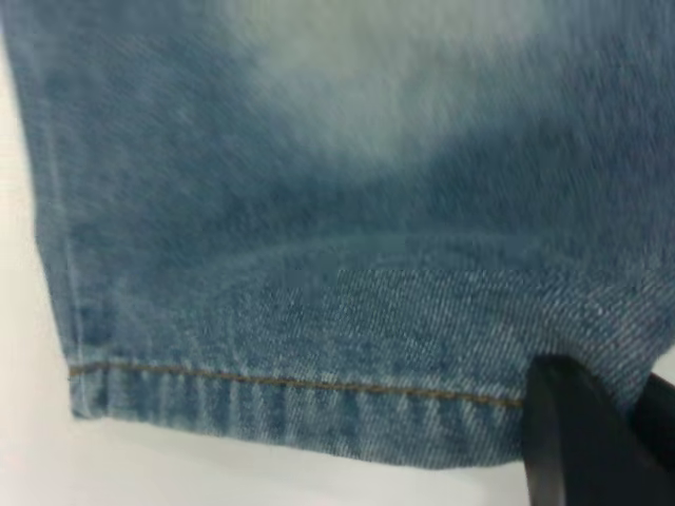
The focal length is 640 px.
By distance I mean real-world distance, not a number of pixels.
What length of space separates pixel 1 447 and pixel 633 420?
0.238 metres

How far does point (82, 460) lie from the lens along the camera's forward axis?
24.7cm

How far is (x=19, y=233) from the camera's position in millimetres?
231

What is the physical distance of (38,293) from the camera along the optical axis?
236 millimetres

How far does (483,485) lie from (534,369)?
0.107 metres

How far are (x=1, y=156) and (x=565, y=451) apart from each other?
212mm

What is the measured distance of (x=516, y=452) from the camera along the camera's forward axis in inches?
5.30

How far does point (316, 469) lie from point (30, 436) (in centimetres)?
11.3

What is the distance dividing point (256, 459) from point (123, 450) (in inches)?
2.05

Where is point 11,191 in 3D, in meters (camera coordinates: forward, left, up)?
(0.229, 0.117, 0.024)

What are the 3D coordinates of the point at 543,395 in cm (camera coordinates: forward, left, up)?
(11.4, -3.5, -2.4)

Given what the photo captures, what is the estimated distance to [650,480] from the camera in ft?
0.281

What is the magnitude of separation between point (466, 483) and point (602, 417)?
0.414 feet

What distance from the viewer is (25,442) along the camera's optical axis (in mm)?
251

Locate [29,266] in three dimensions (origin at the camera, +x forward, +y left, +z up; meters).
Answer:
(0.234, 0.113, -0.002)

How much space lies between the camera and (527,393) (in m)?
0.126

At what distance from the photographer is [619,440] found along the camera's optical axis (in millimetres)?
95

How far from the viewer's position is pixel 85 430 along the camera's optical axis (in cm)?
24.4
